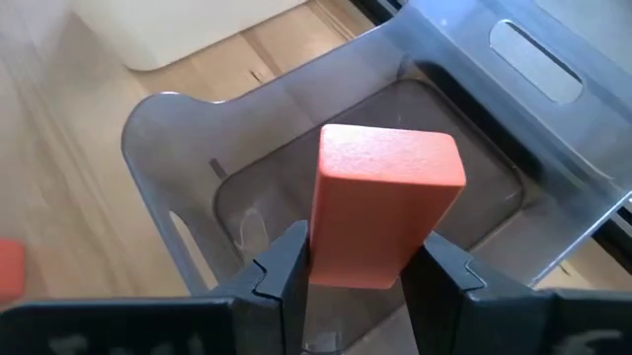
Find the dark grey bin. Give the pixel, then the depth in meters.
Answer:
(197,128), 0.153 meters

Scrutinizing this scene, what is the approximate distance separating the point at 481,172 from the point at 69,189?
0.865 feet

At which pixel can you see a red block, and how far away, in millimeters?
(383,201), 71 millimeters

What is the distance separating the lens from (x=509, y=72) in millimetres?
188

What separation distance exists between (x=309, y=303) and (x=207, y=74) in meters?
0.18

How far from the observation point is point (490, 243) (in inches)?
7.57

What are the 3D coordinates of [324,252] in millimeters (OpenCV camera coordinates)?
(1, 21, 90)

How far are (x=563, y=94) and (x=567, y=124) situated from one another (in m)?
0.02

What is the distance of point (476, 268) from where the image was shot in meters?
0.07

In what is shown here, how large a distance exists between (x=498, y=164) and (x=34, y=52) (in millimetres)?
347

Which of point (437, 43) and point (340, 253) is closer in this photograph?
point (340, 253)

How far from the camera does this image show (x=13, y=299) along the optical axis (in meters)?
0.17

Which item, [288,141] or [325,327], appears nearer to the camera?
[325,327]

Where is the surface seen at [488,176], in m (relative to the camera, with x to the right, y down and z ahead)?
(0.110, -0.001, 0.211)

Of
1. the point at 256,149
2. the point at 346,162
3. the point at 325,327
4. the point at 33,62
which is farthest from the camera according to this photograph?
the point at 33,62

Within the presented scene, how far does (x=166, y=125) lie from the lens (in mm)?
137

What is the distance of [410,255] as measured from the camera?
3.28 inches

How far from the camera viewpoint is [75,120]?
0.22m

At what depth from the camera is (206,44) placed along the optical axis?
0.25 meters
